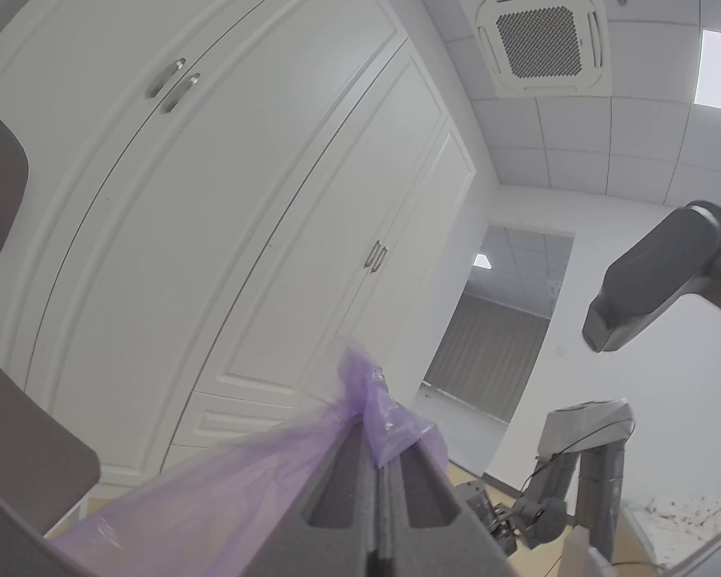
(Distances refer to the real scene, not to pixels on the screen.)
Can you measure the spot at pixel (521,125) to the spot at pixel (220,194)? ~264cm
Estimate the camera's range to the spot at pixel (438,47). ~172cm
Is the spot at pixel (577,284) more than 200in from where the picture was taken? no
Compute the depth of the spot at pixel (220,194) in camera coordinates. ~61cm
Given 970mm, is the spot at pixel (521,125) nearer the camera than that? no
